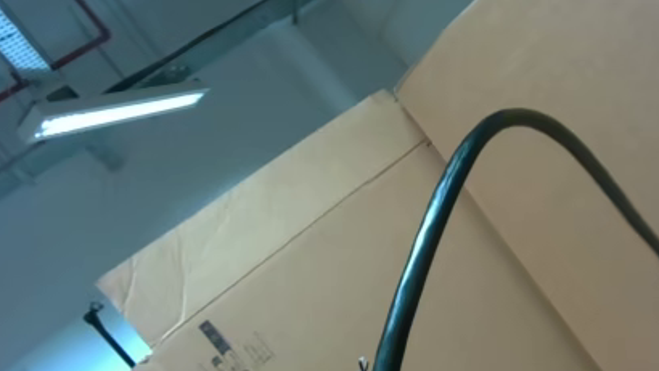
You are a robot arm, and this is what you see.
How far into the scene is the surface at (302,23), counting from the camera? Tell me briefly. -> The surface at (302,23) sits about 418 cm away.
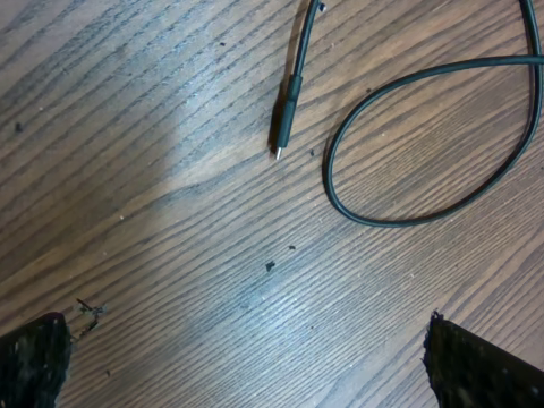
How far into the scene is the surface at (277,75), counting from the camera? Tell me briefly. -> The surface at (277,75) sits about 18 cm away.
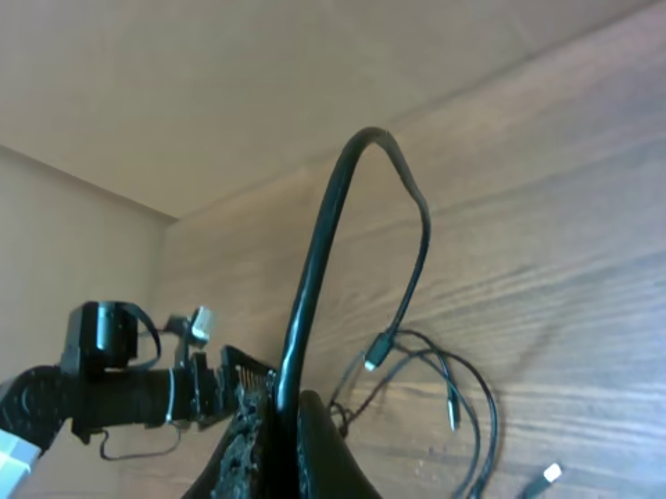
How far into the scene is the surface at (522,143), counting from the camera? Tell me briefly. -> The surface at (522,143) sits about 53 cm away.
